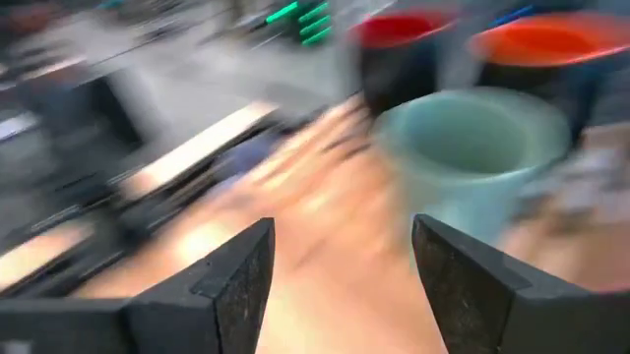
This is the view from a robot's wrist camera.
I need to know whether the red-inside dark mug at (399, 38) is less than 140 millimetres from the hand's fingertips. Yes or no? No.
